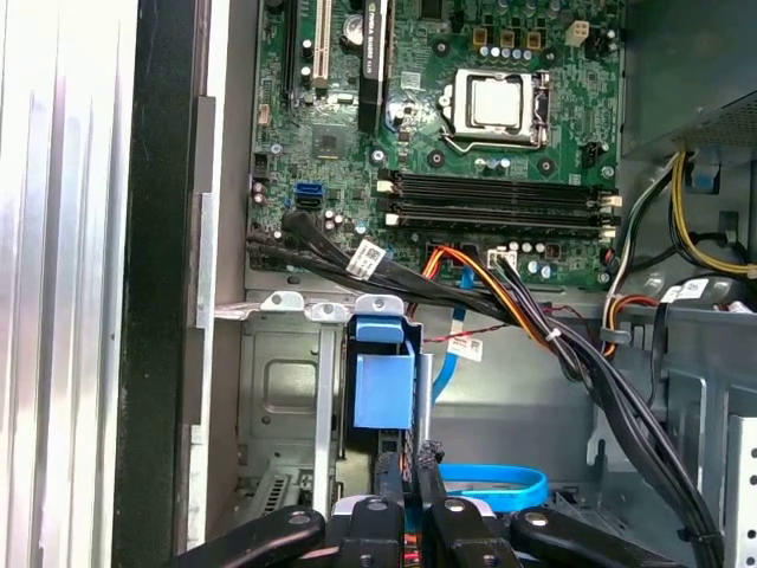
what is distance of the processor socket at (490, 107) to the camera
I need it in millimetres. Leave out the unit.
307

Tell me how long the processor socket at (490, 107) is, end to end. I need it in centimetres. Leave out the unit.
7

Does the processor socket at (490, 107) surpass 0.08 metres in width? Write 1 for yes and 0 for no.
0

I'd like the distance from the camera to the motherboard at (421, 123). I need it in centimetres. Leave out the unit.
31

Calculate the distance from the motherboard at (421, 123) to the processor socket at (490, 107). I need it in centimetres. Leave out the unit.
5

